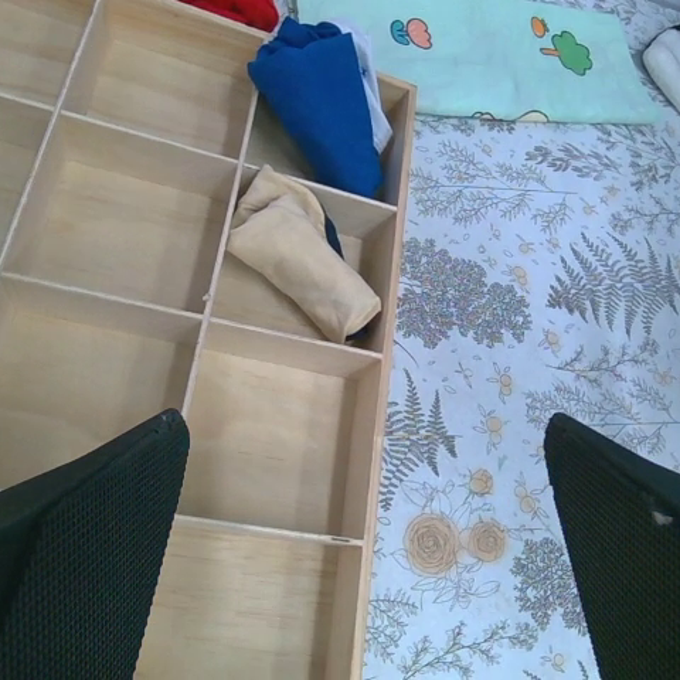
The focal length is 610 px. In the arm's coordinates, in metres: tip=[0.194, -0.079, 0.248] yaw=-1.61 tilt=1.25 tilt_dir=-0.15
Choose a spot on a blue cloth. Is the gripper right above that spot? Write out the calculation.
Blue cloth: pixel (305, 71)
Going straight down, the gripper lands at: (245, 512)
Gap right in the image ≈ 0.006 m
Gap up in the image ≈ 0.262 m
Image right, in the arm's axes = (cos(yaw), sin(yaw)) = (cos(-1.61), sin(-1.61)) = (-0.039, -0.999)
Image up, in the arm's axes = (-sin(yaw), cos(yaw)) = (0.999, -0.039)
Move = gap right × image right + gap up × image up = 0.006 × (-0.039, -0.999) + 0.262 × (0.999, -0.039) = (0.262, -0.016) m
Goal = tip + move = (0.194, -0.079) + (0.262, -0.016) = (0.456, -0.095) m
Distance to move = √(0.262² + (-0.016)²) = 0.262 m
Lined up (within 0.02 m)? 0.262 ≥ 0.02, so no
